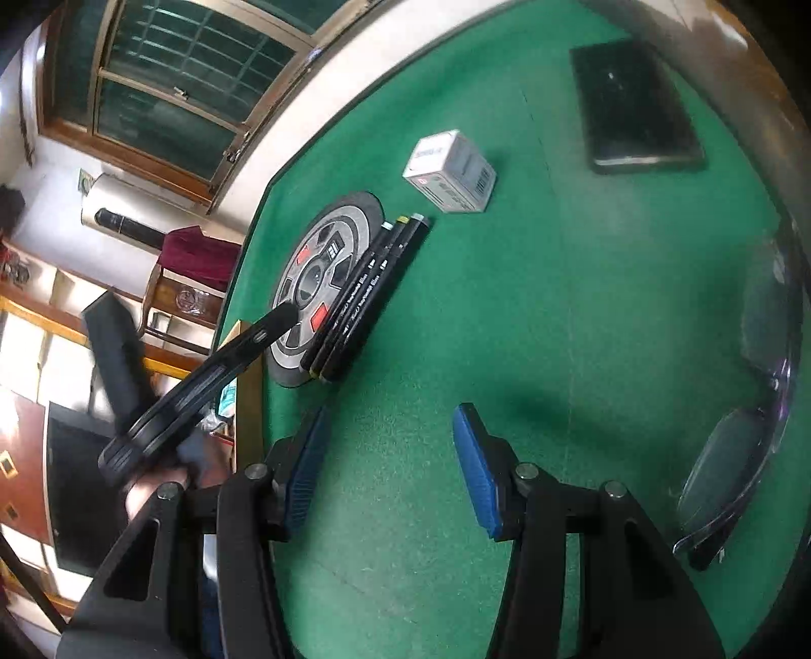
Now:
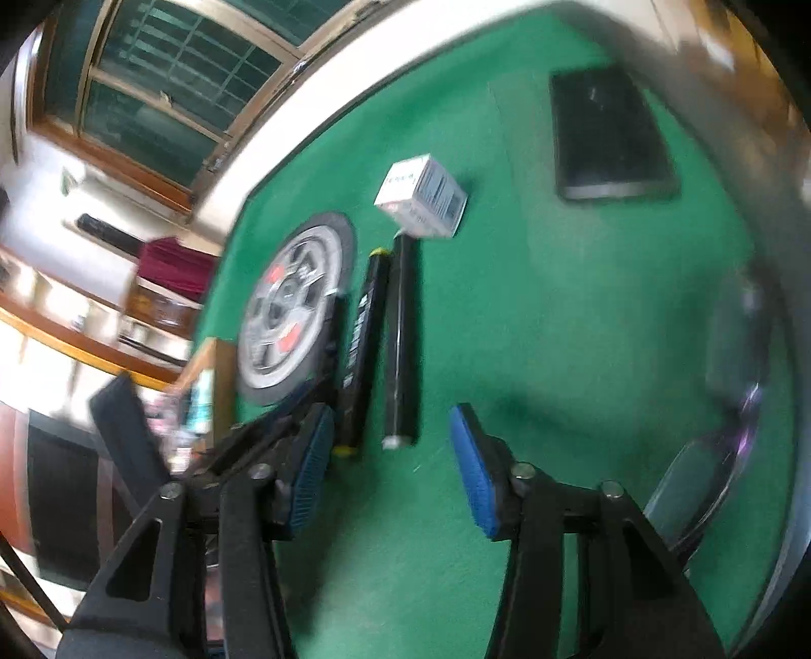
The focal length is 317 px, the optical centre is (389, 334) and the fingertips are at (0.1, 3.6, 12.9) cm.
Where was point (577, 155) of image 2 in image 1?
[605, 126]
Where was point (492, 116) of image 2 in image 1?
[517, 91]
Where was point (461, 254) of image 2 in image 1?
[491, 229]
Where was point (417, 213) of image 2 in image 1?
[448, 187]
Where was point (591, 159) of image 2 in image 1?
[619, 130]
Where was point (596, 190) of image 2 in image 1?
[625, 160]
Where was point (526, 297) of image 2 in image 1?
[558, 271]
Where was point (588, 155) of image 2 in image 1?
[616, 126]
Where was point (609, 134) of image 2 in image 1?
[635, 105]
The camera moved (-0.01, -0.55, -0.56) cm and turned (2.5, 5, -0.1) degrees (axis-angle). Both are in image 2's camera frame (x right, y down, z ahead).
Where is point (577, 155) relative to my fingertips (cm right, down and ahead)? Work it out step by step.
Match in image 1: (605, 126)
Lens distortion: too large to triangulate
Depth by eye ~ 13.0 cm
Right of the camera ~ 10.3 cm
Down from the camera ~ -9.8 cm
Offset = (right, down, depth) - fingertips = (10.3, -9.8, 13.0) - (0.1, 3.6, 12.9) = (10.2, -13.4, 0.1) cm
Is that point where the fingertips would close? no
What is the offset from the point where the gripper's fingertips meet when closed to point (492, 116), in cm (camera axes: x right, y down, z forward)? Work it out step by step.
Match in image 1: (517, 91)
Lens distortion: too large to triangulate
Depth by eye ~ 20.0 cm
Right of the camera ~ 8.3 cm
Down from the camera ~ -17.6 cm
Offset = (right, down, depth) - fingertips = (8.3, -17.6, 20.0) - (0.1, 3.6, 12.9) = (8.2, -21.2, 7.1) cm
Is that point where the fingertips would close? no
